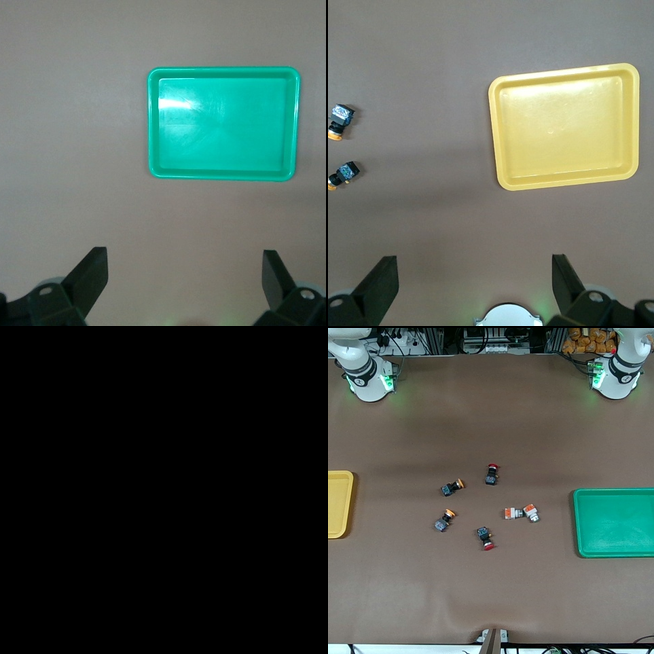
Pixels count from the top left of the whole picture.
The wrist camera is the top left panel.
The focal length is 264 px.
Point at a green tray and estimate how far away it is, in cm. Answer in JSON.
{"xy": [223, 122], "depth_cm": 61.5}
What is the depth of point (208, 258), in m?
0.672
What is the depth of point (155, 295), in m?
0.700
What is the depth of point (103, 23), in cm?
59.9
